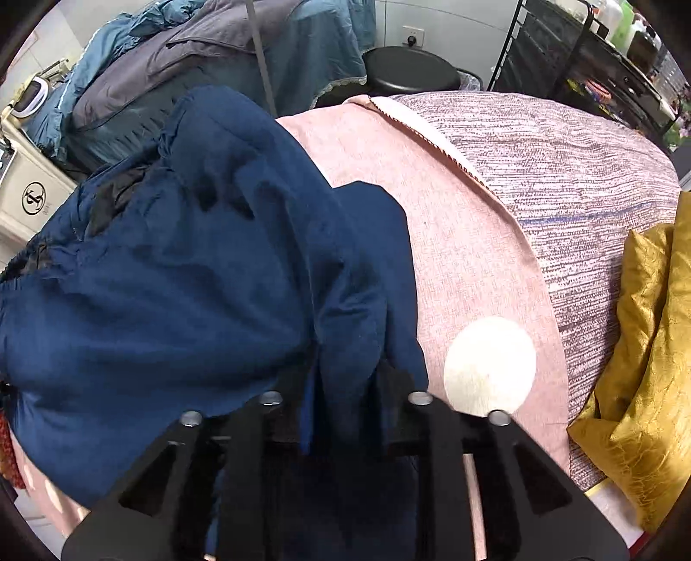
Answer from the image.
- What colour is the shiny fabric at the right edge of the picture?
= Gold
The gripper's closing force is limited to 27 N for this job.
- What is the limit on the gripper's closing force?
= 27 N
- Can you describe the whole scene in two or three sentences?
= A large dark blue cloth item lies rumpled on a pink cover with pale dots, with black gripper parts reaching in from the bottom. A speckled purple-and-white fabric and a shiny gold cloth are on the right. Behind them are a black round stool, a black rack holding bottles, and a pile of teal and grey fabric.
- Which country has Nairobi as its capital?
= Kenya
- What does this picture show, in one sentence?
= A gripper is positioned over a dark blue piece of fabric lying on a pink cover with pale round spots.
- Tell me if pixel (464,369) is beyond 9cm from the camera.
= Yes.
